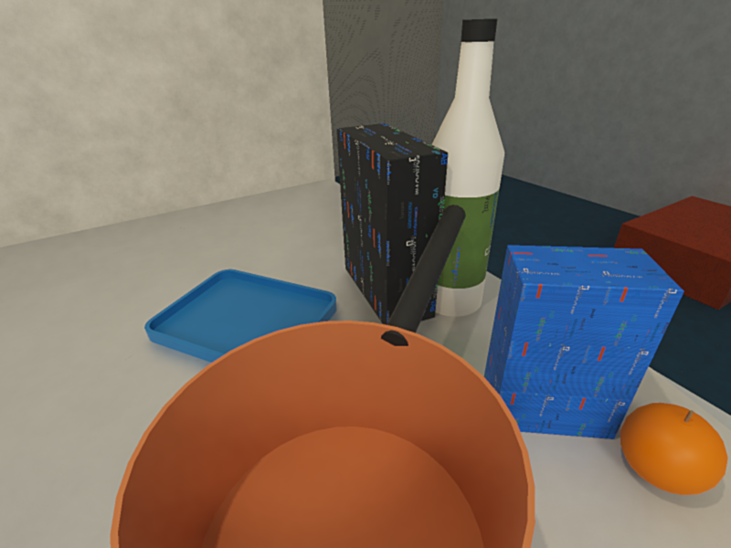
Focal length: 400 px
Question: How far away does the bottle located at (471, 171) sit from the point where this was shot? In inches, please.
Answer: 15.2

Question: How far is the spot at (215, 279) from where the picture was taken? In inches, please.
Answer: 21.5

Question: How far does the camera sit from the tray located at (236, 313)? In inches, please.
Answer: 19.3

